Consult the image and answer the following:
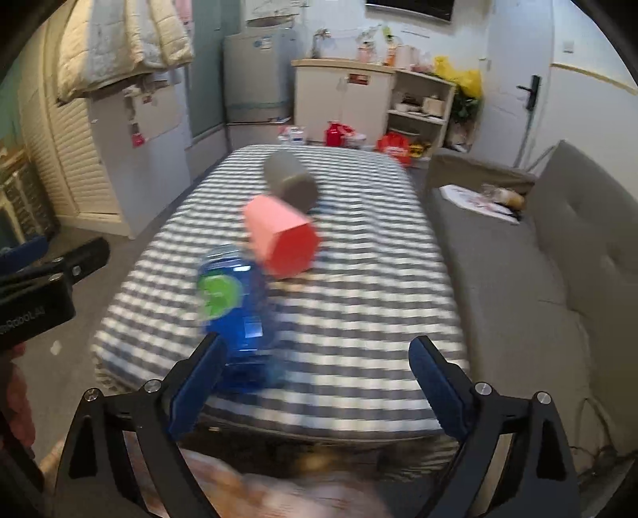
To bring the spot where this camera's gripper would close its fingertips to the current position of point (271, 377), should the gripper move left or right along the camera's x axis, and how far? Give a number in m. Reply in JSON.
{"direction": "left", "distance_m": 0.037}

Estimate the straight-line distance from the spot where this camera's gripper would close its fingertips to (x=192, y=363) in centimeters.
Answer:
7.0

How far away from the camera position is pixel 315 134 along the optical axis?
1750mm

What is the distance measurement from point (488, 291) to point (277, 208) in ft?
1.850

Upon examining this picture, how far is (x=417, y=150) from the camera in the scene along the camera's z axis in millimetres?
1703

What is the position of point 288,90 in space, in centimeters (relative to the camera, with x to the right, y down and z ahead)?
(-23.8, -140.9, 157.6)

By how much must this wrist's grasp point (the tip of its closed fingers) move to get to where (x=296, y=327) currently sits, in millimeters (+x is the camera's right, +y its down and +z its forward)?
(-22, 19, 92)

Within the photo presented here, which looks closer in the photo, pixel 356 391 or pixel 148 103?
pixel 356 391

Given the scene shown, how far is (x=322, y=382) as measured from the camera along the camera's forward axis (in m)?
0.186

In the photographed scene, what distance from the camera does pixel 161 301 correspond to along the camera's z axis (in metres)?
0.229

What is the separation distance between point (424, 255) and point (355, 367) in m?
0.176

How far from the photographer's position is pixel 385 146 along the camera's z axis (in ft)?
5.163

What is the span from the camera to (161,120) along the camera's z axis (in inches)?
39.53

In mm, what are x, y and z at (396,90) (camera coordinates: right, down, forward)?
(628, -1437, 1536)

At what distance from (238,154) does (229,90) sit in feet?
5.157

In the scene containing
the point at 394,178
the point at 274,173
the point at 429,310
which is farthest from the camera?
the point at 394,178

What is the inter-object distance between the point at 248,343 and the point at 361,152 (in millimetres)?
537

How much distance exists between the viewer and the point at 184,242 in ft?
0.978

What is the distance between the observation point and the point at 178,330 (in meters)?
0.208

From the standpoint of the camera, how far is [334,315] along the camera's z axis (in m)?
0.232

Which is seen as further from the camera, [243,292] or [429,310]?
[429,310]

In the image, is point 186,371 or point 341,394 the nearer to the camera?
point 186,371

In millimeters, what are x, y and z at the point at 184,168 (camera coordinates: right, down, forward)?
(-884, -653, 1354)

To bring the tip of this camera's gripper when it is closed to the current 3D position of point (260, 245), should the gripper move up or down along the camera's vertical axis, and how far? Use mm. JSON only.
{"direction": "up", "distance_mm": 59}

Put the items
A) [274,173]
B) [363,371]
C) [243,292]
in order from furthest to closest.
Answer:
[274,173] > [363,371] > [243,292]

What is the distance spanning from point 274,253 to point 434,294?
0.176 metres

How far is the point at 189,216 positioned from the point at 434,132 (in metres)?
2.068
